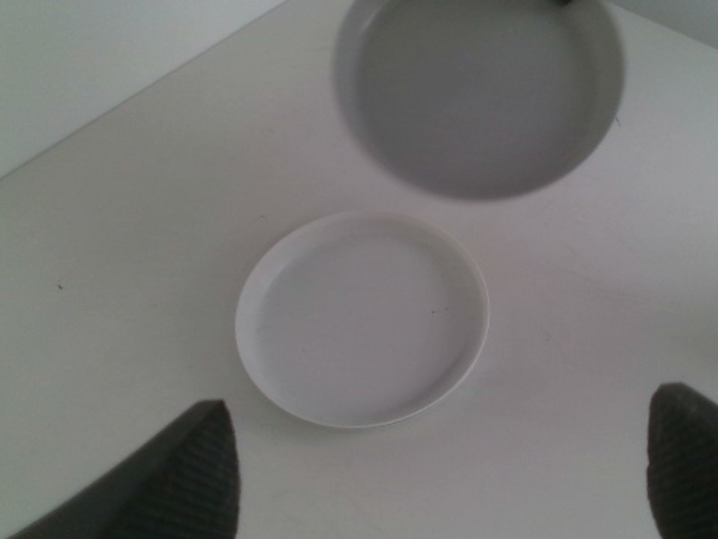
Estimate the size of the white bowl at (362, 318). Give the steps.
Physical size: about 18.7 cm
Edges: (235, 320), (488, 320)
Size in the image = 488 - 235 = 253 px
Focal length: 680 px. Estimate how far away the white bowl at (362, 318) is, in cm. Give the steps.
Distance = focal length * physical size / size in the image = 680 * 18.7 / 253 = 50.3 cm
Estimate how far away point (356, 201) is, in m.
0.603
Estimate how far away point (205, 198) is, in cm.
60.4
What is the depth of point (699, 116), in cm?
66.0
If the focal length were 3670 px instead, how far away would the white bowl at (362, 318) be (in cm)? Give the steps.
Distance = focal length * physical size / size in the image = 3670 * 18.7 / 253 = 271.3 cm
